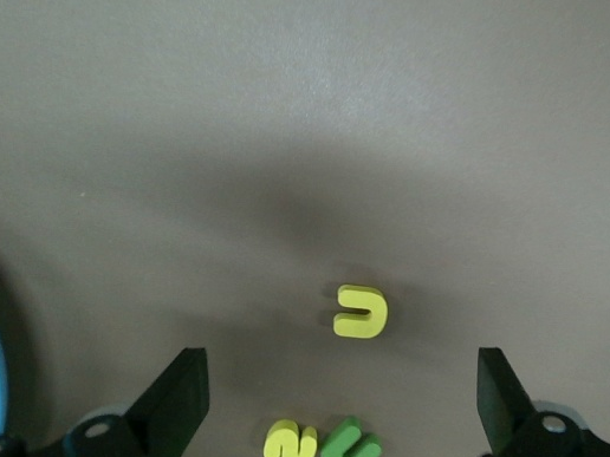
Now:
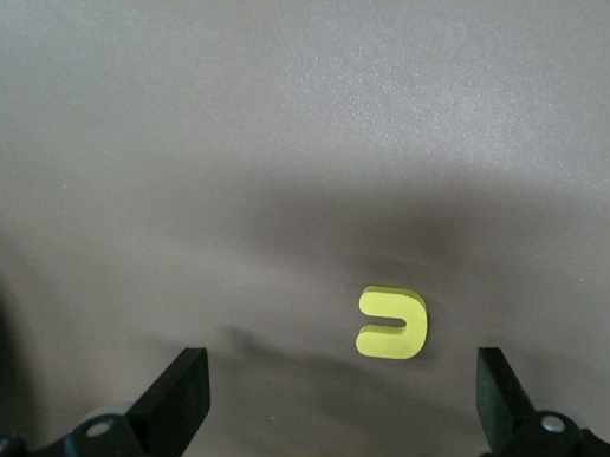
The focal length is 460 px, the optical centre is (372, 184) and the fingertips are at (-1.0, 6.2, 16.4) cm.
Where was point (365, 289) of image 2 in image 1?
[341, 287]
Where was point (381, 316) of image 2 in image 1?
[353, 307]
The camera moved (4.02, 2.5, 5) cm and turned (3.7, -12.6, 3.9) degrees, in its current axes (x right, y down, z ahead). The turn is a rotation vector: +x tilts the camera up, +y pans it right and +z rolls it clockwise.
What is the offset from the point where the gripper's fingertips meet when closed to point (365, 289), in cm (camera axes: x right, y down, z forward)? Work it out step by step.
In image 1: (341, 287)
Lens distortion: small
Corrected for the turn = (341, 287) rotated by (-3.7, 12.6, -3.9) degrees = (451, 319)
Disparity in x = 451 - 365 = 86 px
Pixels from centre = 451 - 372 = 79 px
Depth = (focal length * move right - pixels from centre * move ahead) / disparity = (460 * 4.02 - 79 * 5) / 86 = (1849.2 - 395) / 86 = 1454.2 / 86 = 16.9 cm
Right of the camera = (x - centre x) * depth / focal length = (365 - 372) * 16.9 / 460 = -0.3 cm
Down from the camera = (y - centre y) * depth / focal length = (289 - 184) * 16.9 / 460 = 3.9 cm
From the fingertips = (right, down, depth) - fingertips = (-0.3, 3.9, 16.9) - (-1.0, 6.2, 16.4) = (0.7, -2.3, 0.5) cm
Between the fingers? no
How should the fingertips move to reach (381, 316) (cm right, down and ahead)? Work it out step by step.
In image 1: (353, 307)
Lens distortion: small
Corrected for the turn = (353, 307) rotated by (-3.7, 12.6, -3.9) degrees = (466, 340)
Disparity in x = 466 - 381 = 85 px
Pixels from centre = 466 - 372 = 94 px
Depth = (focal length * move right - pixels from centre * move ahead) / disparity = (460 * 4.02 - 94 * 5) / 85 = (1849.2 - 470) / 85 = 1379.2 / 85 = 16.2 cm
Right of the camera = (x - centre x) * depth / focal length = (381 - 372) * 16.2 / 460 = 0.3 cm
Down from the camera = (y - centre y) * depth / focal length = (316 - 184) * 16.2 / 460 = 4.6 cm
From the fingertips = (right, down, depth) - fingertips = (0.3, 4.6, 16.2) - (-1.0, 6.2, 16.4) = (1.3, -1.6, -0.2) cm
Between the fingers? maybe
